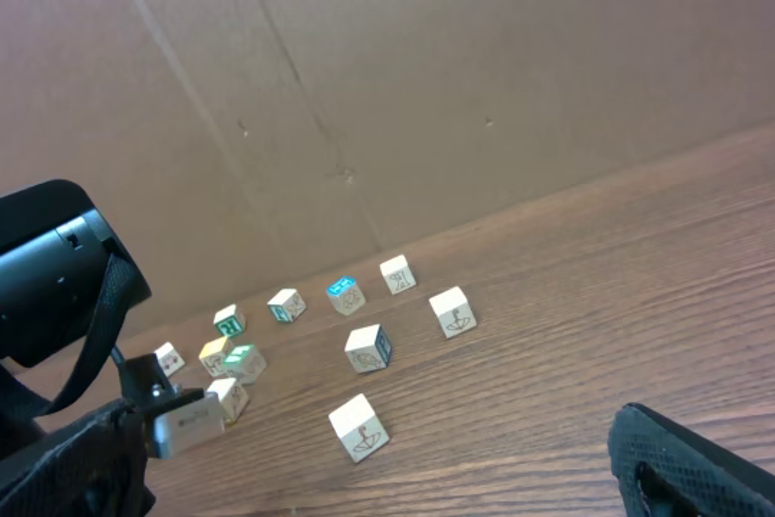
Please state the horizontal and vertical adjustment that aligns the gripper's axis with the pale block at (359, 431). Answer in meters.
Shift 0.022 m left and 0.180 m down.

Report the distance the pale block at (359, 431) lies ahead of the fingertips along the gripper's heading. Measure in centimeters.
17.8 cm more.

